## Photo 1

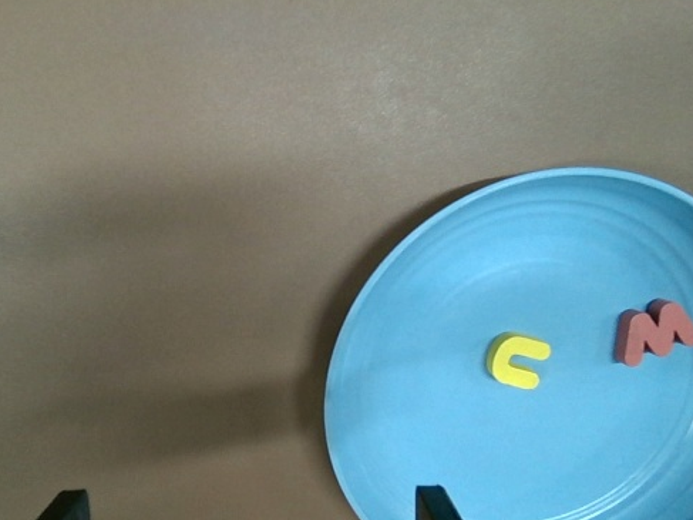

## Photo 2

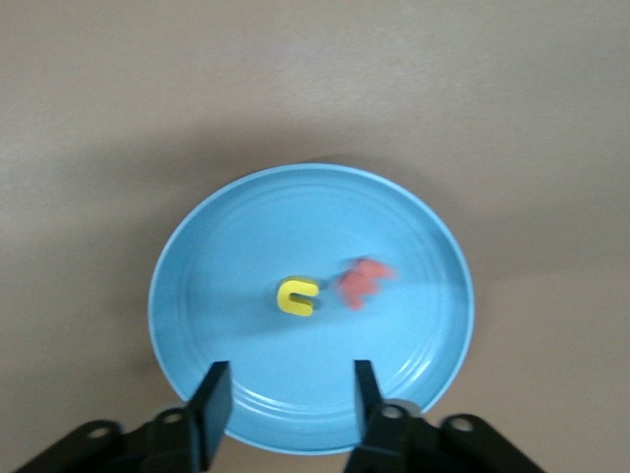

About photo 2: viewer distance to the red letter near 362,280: 241 millimetres
